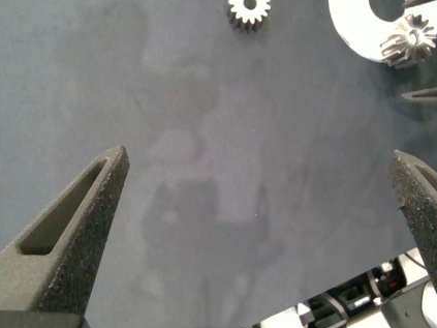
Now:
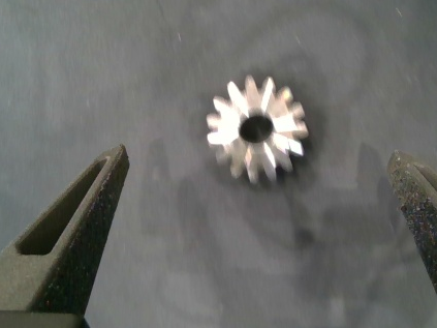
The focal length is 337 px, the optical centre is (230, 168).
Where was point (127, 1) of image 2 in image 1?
out of view
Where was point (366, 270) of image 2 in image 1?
[283, 96]
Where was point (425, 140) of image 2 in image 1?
[315, 40]
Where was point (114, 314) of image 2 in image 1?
[149, 92]
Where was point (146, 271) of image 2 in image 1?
[174, 71]
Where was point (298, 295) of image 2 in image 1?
[249, 102]
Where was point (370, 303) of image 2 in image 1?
[282, 114]
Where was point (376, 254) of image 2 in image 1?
[289, 88]
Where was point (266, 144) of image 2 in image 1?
[252, 10]
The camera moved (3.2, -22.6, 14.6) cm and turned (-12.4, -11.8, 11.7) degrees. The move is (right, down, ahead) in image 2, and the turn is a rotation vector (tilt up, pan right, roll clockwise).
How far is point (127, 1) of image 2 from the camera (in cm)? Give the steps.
In image 1: out of view, so can't triangulate
Estimated depth ≈ 15.8 cm
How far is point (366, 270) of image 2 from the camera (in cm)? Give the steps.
In image 1: (283, 96)
Lens distortion: small
With the camera's turn undone = (283, 96) rotated by (12.4, 11.8, -11.7) degrees = (338, -10)
Disparity in y = -10 - 270 = -280 px
Pixels from centre = -10 - 168 = -178 px
Depth = (focal length * move down - pixels from centre * move ahead) / disparity = (337 * (-22.6) - (-178) * 14.6) / (-280) = (-7616.2 - (-2598.8)) / (-280) = -5017.4 / (-280) = 17.9 cm
